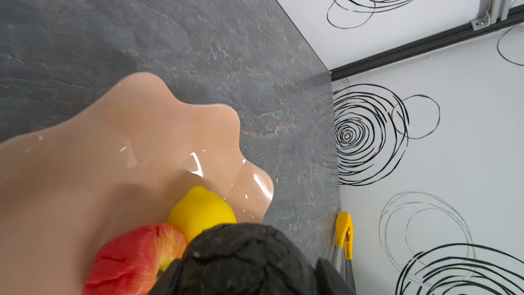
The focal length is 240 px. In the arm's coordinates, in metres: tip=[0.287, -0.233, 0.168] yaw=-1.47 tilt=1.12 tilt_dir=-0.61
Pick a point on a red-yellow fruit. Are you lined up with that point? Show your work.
Red-yellow fruit: at (136, 256)
Spot straight below the gripper: (89, 244)
Error right in the picture ≈ 0.008 m
Error up in the picture ≈ -0.005 m
Picture right, in the arm's axes = (cos(yaw), sin(yaw)) = (cos(-1.47), sin(-1.47)) = (0.101, -0.995)
Picture up, in the arm's axes = (-sin(yaw), cos(yaw)) = (0.995, 0.101)
Move = error right × picture right + error up × picture up = 0.008 × (0.101, -0.995) + (-0.005) × (0.995, 0.101) = (-0.004, -0.008) m
Target = tip + move = (0.287, -0.233) + (-0.004, -0.008) = (0.283, -0.241) m
Distance to move = √((-0.004)² + (-0.008)²) = 0.009 m
Lined up (within 0.02 m)? 0.009 < 0.02, so yes
